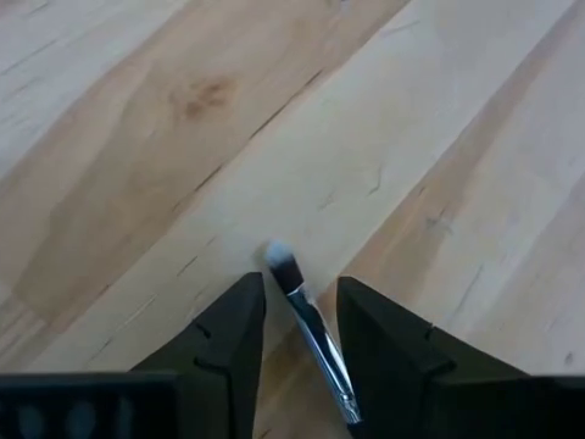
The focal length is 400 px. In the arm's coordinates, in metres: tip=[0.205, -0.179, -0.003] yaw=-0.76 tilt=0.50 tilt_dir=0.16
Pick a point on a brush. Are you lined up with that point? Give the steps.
Brush: at (279, 255)
Spot straight below the gripper: (301, 291)
Offset right in the image ~ -0.009 m
Offset up in the image ~ 0.011 m
Image right, in the arm's axes = (cos(yaw), sin(yaw)) = (cos(-0.76), sin(-0.76)) = (0.725, -0.689)
Image up, in the arm's axes = (-sin(yaw), cos(yaw)) = (0.689, 0.725)
Move = offset right * image right + offset up * image up = -0.009 * (0.725, -0.689) + 0.011 * (0.689, 0.725) = (0.001, 0.014) m
Goal = tip + move = (0.205, -0.179) + (0.001, 0.014) = (0.206, -0.165) m
Distance to move = sqrt(0.001**2 + 0.014**2) = 0.014 m
Lined up (within 0.02 m)? 0.014 < 0.02, so yes
